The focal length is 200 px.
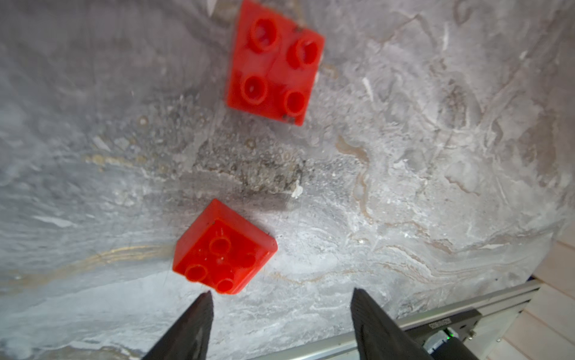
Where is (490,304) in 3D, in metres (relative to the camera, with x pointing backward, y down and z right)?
(-0.327, 0.186, 0.324)

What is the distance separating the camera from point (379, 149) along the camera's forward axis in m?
0.13

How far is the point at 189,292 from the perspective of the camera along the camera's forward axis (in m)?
0.12

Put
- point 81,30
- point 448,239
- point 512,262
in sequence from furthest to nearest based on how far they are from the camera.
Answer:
point 512,262, point 448,239, point 81,30

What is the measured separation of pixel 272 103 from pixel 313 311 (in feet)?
0.53

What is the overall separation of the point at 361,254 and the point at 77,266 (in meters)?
0.17

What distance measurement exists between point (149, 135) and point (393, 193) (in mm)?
153

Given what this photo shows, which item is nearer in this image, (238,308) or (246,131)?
(246,131)

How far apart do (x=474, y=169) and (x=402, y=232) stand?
7.9 centimetres

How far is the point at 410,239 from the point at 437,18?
15.0cm

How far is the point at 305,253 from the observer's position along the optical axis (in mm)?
140

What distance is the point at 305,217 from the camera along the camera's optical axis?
129 millimetres

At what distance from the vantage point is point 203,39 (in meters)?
0.08

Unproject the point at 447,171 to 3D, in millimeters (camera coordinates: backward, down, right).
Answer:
(-163, -6, 126)

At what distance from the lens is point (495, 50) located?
0.442 feet

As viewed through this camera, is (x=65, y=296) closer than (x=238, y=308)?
Yes

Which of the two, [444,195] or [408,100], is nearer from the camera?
[408,100]

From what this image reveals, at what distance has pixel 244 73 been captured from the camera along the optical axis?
71mm

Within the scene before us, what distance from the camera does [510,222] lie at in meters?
0.24

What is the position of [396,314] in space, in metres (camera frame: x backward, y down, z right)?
(-0.227, 0.142, 0.122)

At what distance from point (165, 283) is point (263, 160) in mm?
84

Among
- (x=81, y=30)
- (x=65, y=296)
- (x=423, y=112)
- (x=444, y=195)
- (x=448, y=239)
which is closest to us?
(x=81, y=30)

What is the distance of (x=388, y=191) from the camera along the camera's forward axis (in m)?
0.15
